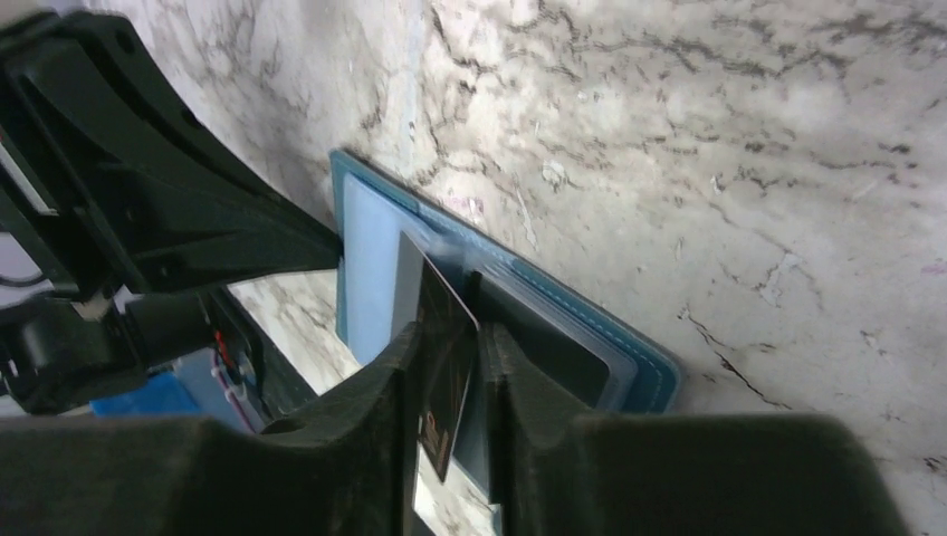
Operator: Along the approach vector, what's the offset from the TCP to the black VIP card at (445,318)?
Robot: 0.5in
